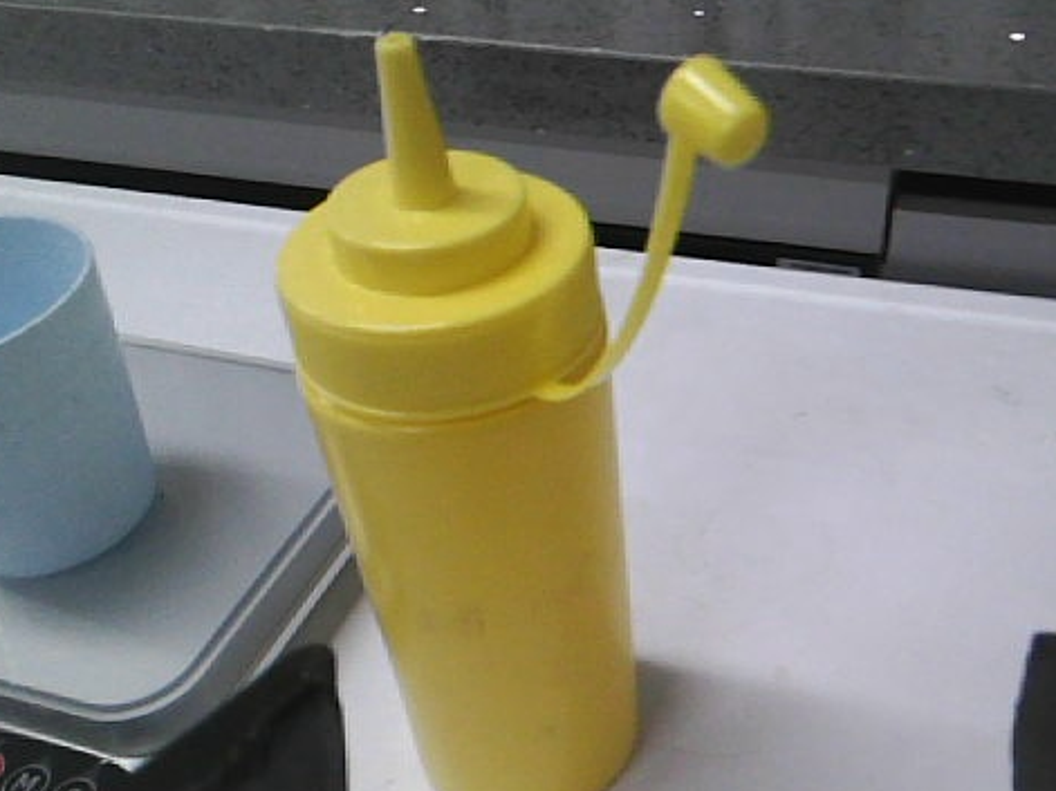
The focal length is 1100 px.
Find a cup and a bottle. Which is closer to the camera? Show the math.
Cup: pixel (61, 462), depth ≈ 29.6 cm
Bottle: pixel (440, 290), depth ≈ 19.9 cm
Compare the depths: 19.9 < 29.6
Closer: bottle
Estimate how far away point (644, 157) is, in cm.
49.1
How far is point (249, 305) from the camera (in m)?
0.494
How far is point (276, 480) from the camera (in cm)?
35.3
